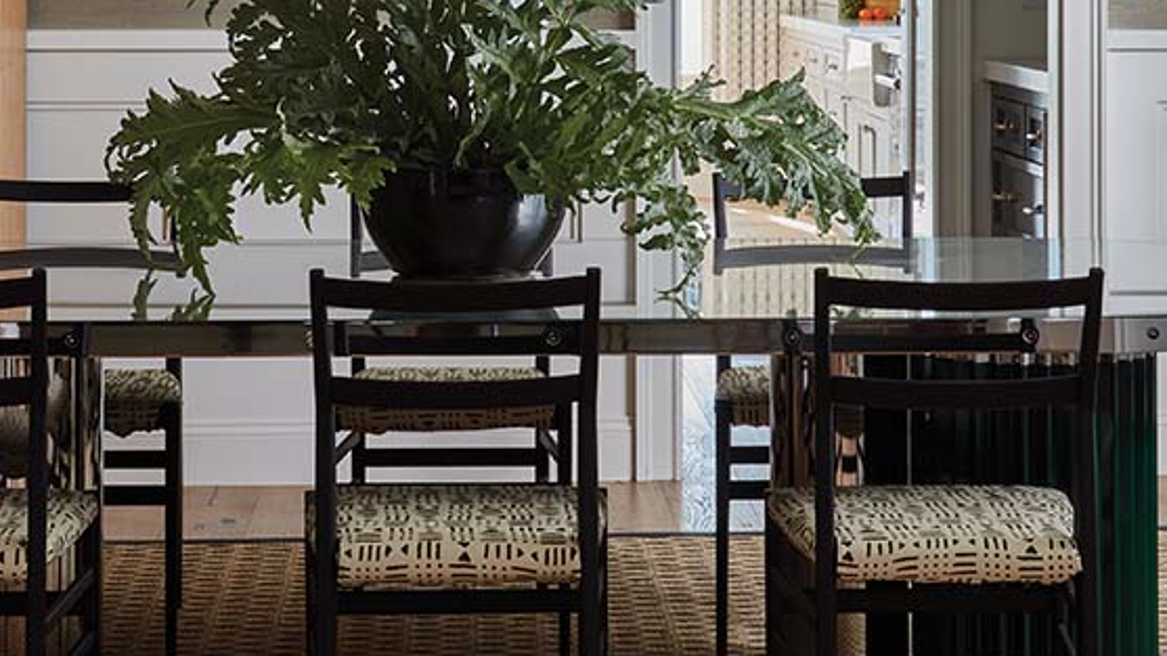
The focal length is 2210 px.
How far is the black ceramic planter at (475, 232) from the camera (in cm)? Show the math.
Edge pixels: (363, 224), (562, 224)
Physical size: about 30.4 cm
Size in pixels = 562 - 363 = 199 px
Distance = focal length * physical size / size in pixels = 2210 * 30.4 / 199 = 337.6 cm
